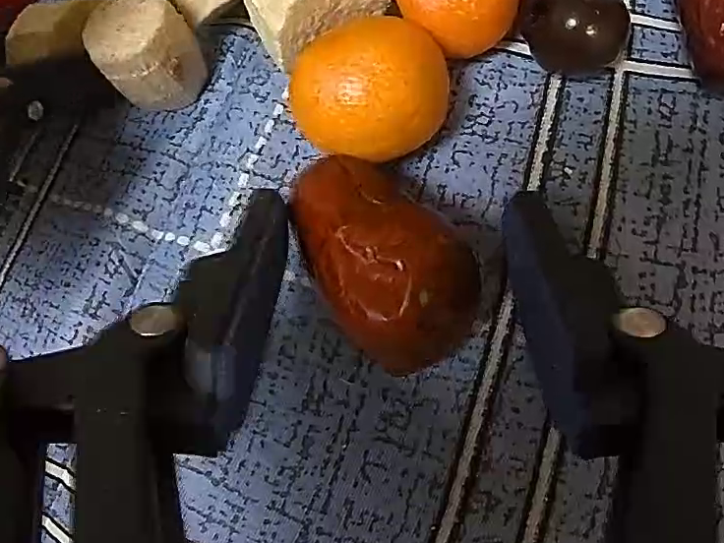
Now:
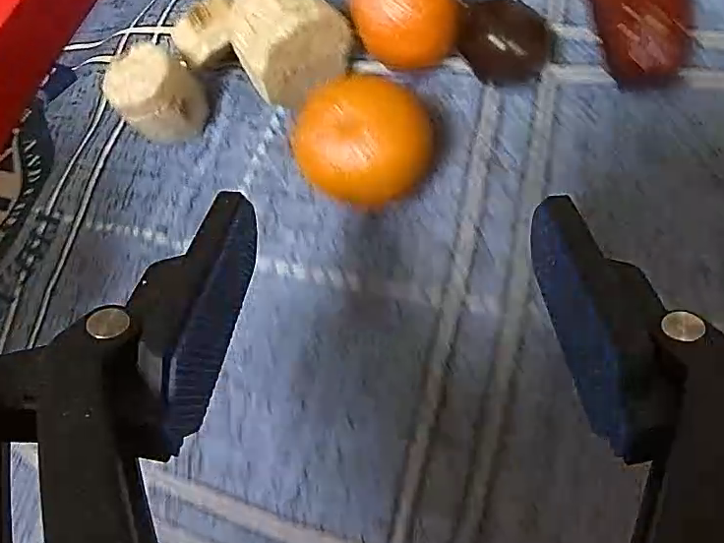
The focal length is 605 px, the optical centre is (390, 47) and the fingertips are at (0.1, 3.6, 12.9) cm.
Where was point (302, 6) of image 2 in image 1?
out of view
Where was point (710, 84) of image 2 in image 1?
out of view
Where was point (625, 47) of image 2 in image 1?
[722, 44]
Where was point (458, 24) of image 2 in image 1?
out of view
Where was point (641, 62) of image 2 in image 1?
out of view
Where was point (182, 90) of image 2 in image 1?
[177, 47]
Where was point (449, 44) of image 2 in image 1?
[507, 23]
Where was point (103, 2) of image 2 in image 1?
out of view
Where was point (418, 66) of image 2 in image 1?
[469, 46]
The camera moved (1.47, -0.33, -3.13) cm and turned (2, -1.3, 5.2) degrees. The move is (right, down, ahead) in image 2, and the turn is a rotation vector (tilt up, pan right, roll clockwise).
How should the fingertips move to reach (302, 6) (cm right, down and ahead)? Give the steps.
Same point in image 1: out of view, so can't triangulate
Depth ≈ 17.9 cm
Right of the camera = (x − centre x) × depth ÷ focal length = (302 − 390) × 17.9 ÷ 605 = -2.6 cm
Down from the camera = (y − centre y) × depth ÷ focal length = (6 − 47) × 17.9 ÷ 605 = -1.2 cm
Offset = (right, down, depth) − fingertips = (-2.6, -1.2, 17.9) − (0.1, 3.6, 12.9) = (-2.7, -4.8, 5.0) cm
Between the fingers? no
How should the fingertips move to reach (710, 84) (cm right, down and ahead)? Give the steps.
Same point in image 1: out of view, so can't triangulate
Depth ≈ 15.5 cm
Right of the camera ≈ 9.1 cm
Down from the camera ≈ 1.0 cm
Offset = (right, down, depth) − fingertips = (9.1, 1.0, 15.5) − (0.1, 3.6, 12.9) = (9.0, -2.6, 2.6) cm
Between the fingers? no
